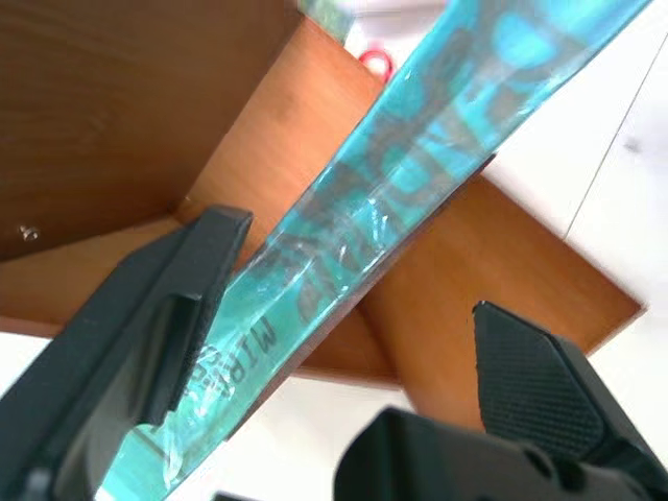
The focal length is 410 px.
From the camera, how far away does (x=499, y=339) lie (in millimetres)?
102

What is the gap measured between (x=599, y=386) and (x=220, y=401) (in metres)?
0.084

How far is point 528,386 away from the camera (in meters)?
0.089

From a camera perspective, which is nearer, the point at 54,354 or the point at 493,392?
the point at 54,354

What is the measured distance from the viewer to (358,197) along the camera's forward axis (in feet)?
0.295

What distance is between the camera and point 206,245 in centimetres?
7.5

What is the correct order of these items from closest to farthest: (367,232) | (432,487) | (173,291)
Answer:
(432,487)
(173,291)
(367,232)

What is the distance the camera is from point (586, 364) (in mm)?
83

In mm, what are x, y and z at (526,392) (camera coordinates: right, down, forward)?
(42, 31, 89)

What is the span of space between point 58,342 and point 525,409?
0.089 meters

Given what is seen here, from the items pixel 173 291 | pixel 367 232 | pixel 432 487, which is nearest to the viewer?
pixel 432 487

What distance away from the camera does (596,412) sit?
7.3 centimetres

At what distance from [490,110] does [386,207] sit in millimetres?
28

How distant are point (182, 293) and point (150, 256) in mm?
13

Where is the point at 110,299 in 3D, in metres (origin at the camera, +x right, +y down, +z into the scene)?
(-0.034, 0.007, 0.062)

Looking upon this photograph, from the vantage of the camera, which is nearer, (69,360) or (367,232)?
(69,360)

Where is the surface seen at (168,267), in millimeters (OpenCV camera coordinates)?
(-27, 3, 68)

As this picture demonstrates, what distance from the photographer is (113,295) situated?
0.206 feet

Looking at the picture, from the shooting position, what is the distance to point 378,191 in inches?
3.51

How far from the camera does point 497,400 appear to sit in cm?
9.8
